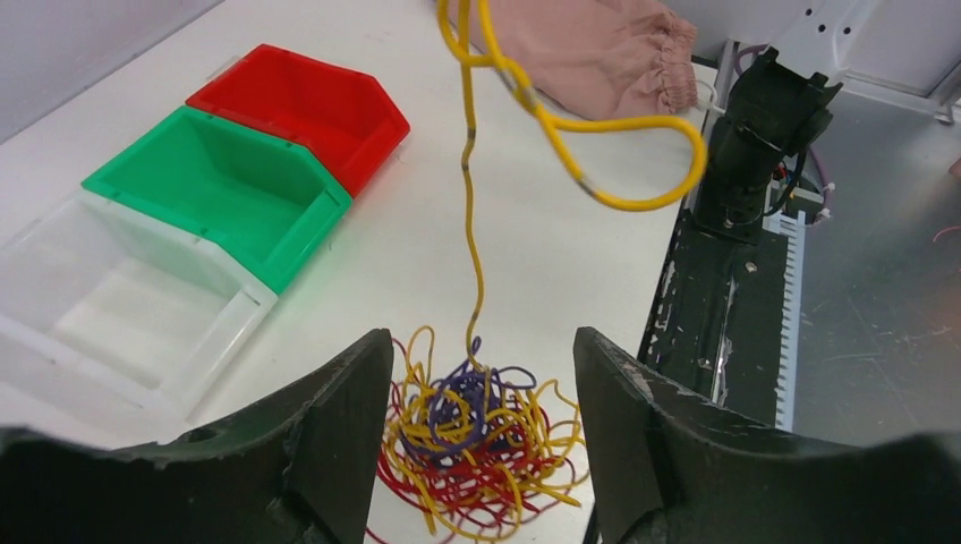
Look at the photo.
Prompt: how far between the green tray @ (221, 180) and the pink cloth @ (602, 50)
I need it in inches.
Response: 19.0 in

Prompt: How long is the green tray (inches)?
Response: 7.4 in

Prompt: What depth would a depth sensor at the camera report for the green tray (inches)?
Response: 20.2 in

